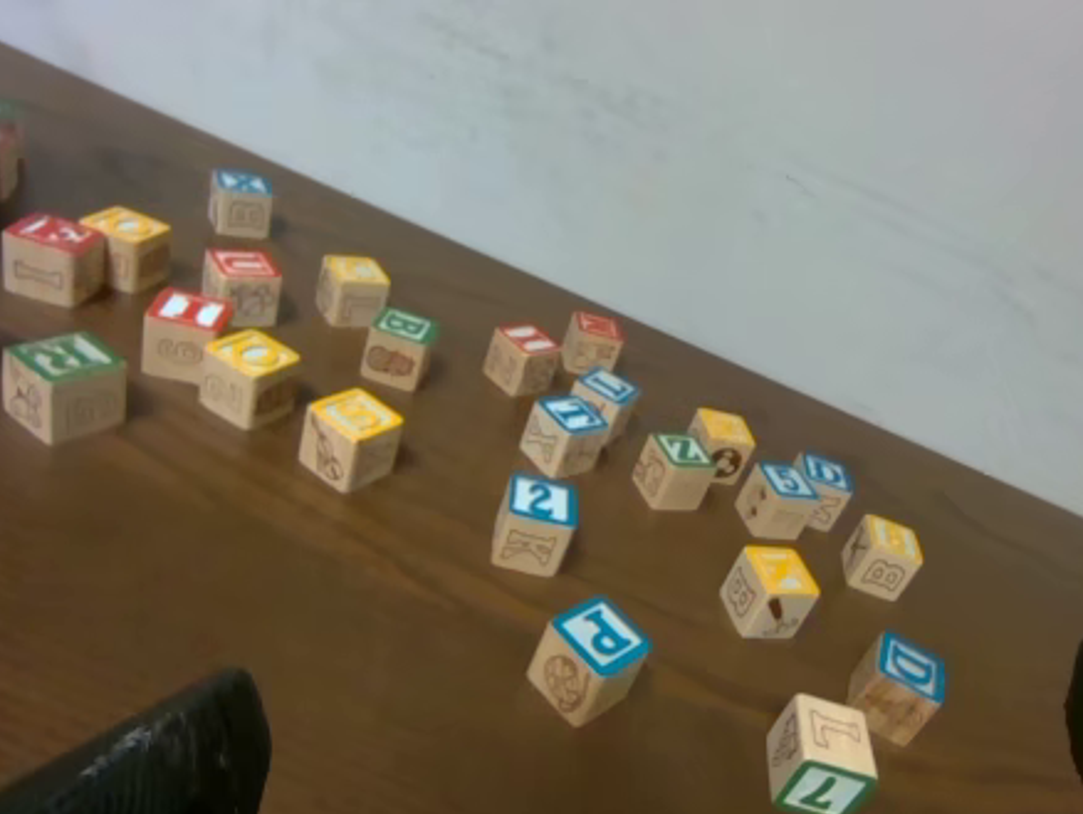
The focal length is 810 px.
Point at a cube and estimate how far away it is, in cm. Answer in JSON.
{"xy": [594, 646], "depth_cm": 29.1}
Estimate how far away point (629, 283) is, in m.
0.614
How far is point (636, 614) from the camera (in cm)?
35.8
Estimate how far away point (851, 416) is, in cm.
62.8
